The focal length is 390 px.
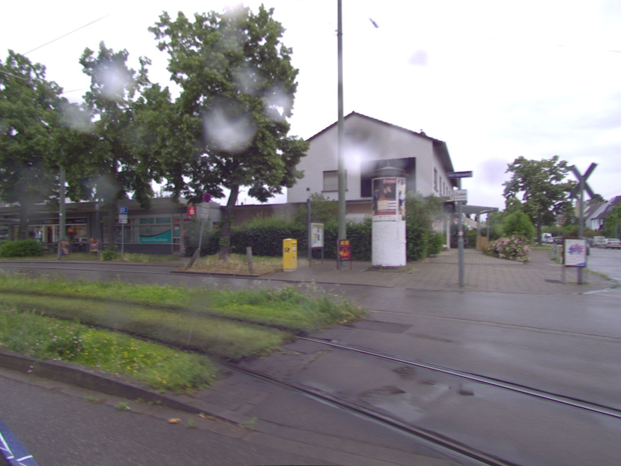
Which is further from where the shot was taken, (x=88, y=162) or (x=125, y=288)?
(x=88, y=162)

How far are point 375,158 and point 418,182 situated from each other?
3165 millimetres

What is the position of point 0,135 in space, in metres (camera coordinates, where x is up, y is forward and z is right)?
(5.68, 22.73, -18.57)

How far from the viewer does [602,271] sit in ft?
54.7

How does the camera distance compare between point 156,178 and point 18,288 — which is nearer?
point 18,288

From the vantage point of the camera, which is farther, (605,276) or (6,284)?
(605,276)

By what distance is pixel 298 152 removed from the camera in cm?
1917

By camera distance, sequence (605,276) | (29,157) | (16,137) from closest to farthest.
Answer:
1. (605,276)
2. (29,157)
3. (16,137)

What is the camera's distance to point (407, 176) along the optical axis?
52.3 feet

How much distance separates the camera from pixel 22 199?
78.5 feet

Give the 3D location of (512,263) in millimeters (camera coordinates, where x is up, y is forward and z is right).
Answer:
(-1548, 20289, 10400)

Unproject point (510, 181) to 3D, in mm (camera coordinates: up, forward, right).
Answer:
(6942, 54685, 27894)

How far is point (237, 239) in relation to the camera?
24031 millimetres

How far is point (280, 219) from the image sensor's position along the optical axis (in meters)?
25.2

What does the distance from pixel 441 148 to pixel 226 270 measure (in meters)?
16.1

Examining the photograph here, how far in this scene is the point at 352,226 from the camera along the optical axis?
2157cm

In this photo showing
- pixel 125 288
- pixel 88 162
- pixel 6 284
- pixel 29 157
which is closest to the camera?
pixel 125 288

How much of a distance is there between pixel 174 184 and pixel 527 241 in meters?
20.5

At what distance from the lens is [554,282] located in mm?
13747

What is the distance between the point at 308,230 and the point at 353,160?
859 centimetres

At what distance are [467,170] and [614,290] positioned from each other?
552cm

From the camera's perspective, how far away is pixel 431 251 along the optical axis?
70.0 ft

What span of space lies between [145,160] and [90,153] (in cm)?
290
